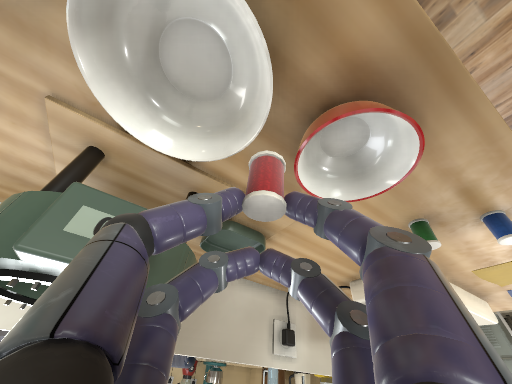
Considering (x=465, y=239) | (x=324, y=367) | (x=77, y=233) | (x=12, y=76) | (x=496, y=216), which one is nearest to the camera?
(x=77, y=233)

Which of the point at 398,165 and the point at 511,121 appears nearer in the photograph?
the point at 398,165

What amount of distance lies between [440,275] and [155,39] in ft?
0.815

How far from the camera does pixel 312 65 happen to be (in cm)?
19.5

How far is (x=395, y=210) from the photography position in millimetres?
339

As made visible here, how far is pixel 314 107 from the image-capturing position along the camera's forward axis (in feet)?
0.737

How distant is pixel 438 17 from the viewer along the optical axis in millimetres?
732

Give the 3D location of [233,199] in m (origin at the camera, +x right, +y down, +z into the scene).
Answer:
(-0.014, 0.005, 0.129)

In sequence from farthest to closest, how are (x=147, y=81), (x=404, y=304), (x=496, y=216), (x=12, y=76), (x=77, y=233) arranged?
1. (x=496, y=216)
2. (x=12, y=76)
3. (x=147, y=81)
4. (x=77, y=233)
5. (x=404, y=304)

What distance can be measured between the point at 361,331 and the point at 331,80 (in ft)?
0.680

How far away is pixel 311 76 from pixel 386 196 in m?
0.222

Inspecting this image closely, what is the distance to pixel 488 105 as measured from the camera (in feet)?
0.682

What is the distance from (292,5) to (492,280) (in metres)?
0.730

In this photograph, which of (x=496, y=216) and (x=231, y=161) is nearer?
(x=231, y=161)

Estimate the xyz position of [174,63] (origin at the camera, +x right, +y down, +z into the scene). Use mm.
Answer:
(-78, -124, 198)

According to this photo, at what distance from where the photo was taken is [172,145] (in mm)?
216

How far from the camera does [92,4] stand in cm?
13.8

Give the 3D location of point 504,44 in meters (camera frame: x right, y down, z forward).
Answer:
(0.932, -0.553, 0.771)

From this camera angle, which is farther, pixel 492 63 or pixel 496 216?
pixel 492 63

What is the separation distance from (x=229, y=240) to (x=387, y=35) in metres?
0.394

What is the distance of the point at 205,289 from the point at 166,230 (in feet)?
0.157

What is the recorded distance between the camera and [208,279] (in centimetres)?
12.1

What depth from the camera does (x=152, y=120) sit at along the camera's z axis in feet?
0.697
